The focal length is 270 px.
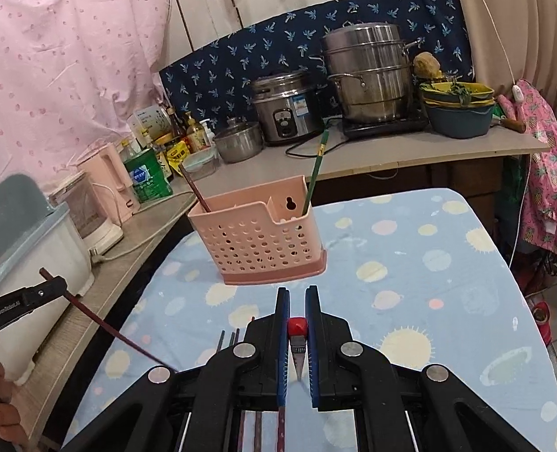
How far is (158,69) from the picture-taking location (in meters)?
1.154

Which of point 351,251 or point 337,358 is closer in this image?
point 337,358

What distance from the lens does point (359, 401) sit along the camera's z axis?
0.059 m

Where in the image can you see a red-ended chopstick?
(297, 332)

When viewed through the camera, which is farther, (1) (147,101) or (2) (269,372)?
(1) (147,101)

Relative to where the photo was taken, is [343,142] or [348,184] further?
[343,142]

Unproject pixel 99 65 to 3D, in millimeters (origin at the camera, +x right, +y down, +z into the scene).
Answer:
(-764, -665, 823)

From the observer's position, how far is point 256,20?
1031mm

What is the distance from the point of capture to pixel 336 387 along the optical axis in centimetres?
6.1

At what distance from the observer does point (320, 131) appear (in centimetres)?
99.8

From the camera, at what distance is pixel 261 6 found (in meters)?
0.987

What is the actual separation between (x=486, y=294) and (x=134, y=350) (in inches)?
21.84

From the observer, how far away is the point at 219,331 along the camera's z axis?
15.40 inches

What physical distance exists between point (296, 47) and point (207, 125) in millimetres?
551

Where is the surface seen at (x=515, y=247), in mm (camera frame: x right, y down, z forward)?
(837, 75, 709)

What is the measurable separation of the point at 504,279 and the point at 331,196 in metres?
0.516

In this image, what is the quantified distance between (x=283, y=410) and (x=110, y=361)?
1.128 ft

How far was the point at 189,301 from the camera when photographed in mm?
472
